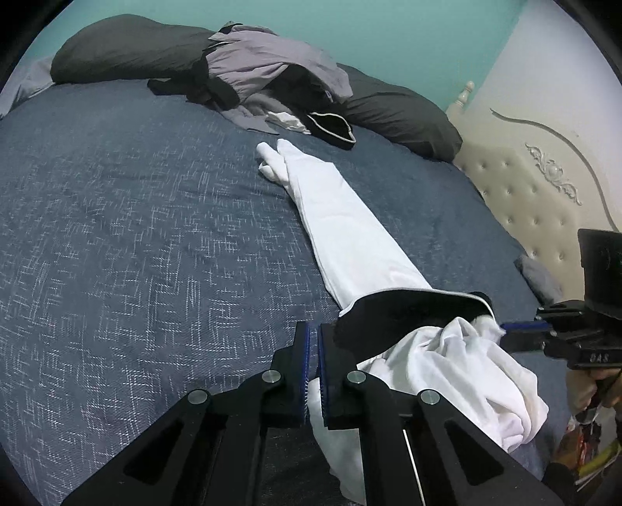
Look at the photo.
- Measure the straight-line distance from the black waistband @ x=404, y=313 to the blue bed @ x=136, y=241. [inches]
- 8.6 in
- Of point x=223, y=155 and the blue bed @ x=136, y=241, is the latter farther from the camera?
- no
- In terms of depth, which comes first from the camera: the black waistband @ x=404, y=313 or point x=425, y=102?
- the black waistband @ x=404, y=313
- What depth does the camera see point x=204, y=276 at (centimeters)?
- 17.3 cm
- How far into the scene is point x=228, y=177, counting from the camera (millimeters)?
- 265 mm
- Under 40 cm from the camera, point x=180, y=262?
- yes
